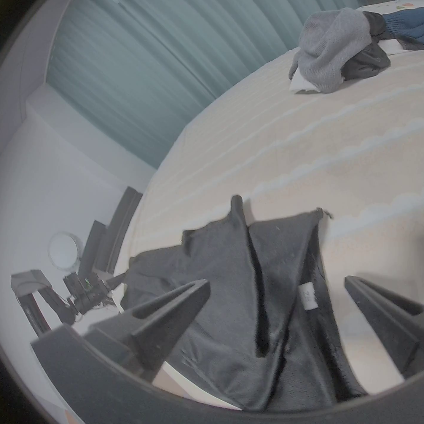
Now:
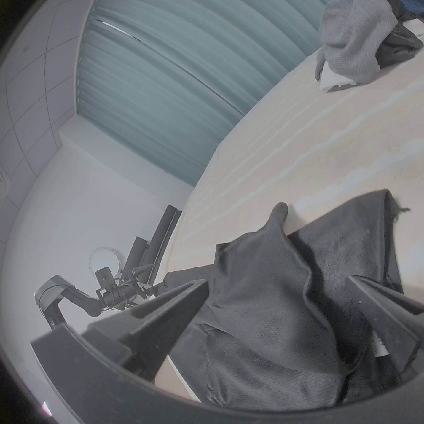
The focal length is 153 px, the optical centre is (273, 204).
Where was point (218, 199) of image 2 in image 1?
[185, 182]
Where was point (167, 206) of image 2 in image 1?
[127, 187]
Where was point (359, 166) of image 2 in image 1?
[304, 162]
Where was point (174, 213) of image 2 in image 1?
[133, 195]
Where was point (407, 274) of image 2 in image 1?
[327, 239]
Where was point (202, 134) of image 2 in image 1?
[170, 113]
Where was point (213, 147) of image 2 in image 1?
[179, 127]
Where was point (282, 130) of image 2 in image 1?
[250, 122]
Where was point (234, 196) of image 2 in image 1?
[201, 179]
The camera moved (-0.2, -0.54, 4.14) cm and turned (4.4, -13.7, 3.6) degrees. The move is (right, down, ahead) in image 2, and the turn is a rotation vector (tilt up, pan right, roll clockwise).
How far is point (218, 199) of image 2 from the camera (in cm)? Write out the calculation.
Match in image 1: (185, 182)
Lens distortion: too large to triangulate
Depth ~ 40.8 cm
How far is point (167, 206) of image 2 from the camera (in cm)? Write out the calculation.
Match in image 1: (127, 187)
Lens distortion: too large to triangulate
Depth ~ 195.6 cm
